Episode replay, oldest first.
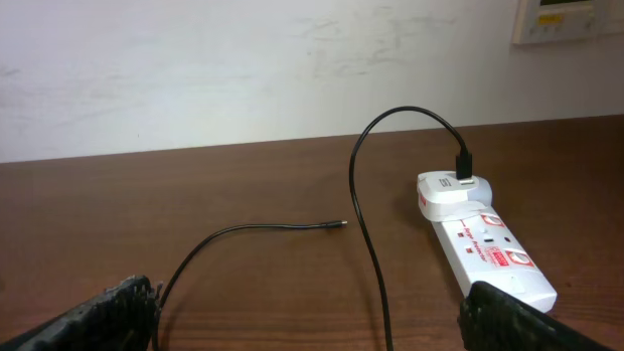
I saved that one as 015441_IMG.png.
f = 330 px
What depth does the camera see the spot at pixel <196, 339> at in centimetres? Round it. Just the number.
27
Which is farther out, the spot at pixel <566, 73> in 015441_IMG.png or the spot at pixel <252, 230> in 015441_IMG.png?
spot at pixel <566, 73> in 015441_IMG.png
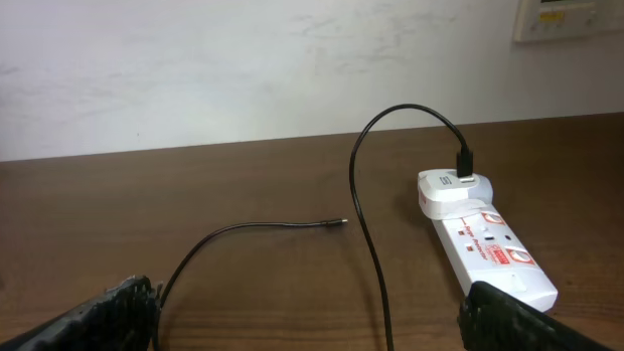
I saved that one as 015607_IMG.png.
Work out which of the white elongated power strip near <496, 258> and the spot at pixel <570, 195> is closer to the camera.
white elongated power strip near <496, 258>
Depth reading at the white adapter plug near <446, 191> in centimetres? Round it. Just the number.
33
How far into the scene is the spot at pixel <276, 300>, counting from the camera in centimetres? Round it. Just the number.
30
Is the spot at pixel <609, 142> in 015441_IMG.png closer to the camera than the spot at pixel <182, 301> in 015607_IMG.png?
nope
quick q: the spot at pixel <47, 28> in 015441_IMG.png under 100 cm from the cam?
yep
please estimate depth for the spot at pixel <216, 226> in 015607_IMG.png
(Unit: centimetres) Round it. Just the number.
40
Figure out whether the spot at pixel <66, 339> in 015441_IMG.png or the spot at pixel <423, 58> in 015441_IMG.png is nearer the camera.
spot at pixel <66, 339> in 015441_IMG.png
